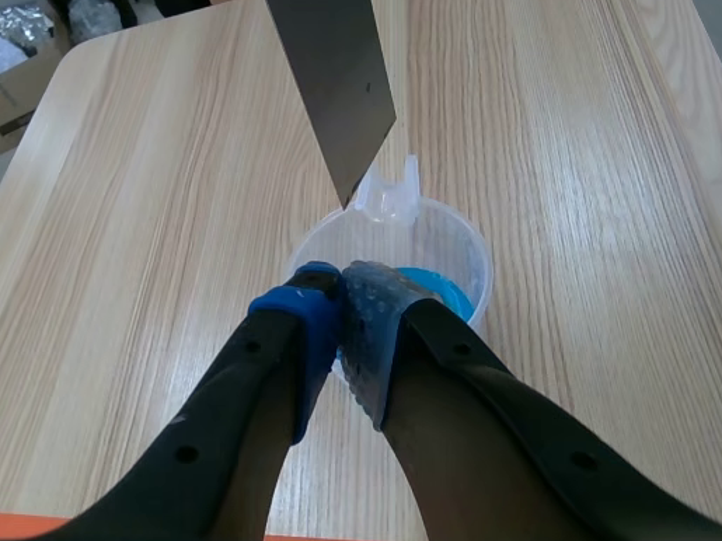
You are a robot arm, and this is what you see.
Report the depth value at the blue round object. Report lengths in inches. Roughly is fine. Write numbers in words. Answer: Eleven inches
